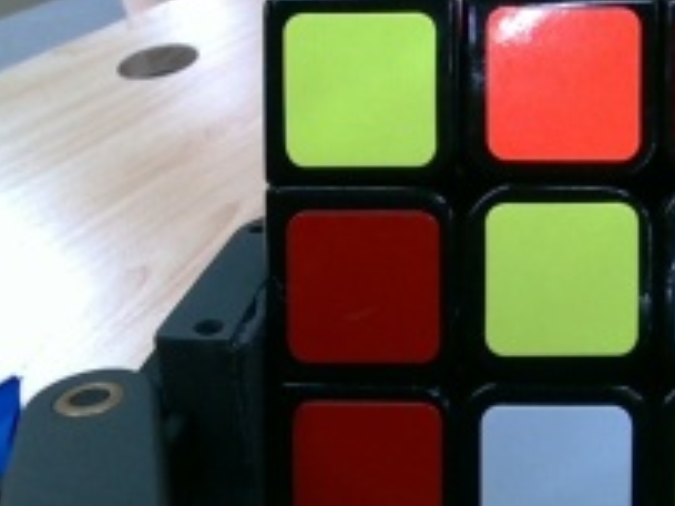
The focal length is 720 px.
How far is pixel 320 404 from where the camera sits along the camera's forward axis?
81 millimetres

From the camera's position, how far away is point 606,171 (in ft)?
0.241

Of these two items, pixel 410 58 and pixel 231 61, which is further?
pixel 231 61

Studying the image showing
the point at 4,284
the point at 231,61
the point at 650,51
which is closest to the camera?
the point at 650,51

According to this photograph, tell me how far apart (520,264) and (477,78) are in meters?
0.020

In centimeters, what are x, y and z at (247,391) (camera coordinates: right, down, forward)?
(-0.9, 1.4, 7.7)

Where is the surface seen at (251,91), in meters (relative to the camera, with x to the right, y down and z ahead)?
(-0.047, -0.091, 0.418)

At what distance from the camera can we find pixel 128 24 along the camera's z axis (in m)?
0.529

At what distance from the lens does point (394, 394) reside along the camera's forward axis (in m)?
0.080

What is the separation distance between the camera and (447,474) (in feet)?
0.260

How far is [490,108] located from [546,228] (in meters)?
0.014

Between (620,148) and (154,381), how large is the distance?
0.179 feet

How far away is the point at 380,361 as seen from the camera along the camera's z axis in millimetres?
80

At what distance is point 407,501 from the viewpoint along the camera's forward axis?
0.262 feet

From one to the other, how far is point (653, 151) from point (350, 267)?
35mm

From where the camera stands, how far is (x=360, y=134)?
0.078 meters

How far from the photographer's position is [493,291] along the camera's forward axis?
0.077 meters

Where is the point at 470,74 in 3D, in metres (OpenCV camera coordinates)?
(0.014, -0.019, 0.075)

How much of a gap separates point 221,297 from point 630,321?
0.045 metres

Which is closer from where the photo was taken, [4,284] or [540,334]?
[540,334]

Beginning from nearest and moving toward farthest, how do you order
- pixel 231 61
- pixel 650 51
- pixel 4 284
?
1. pixel 650 51
2. pixel 4 284
3. pixel 231 61
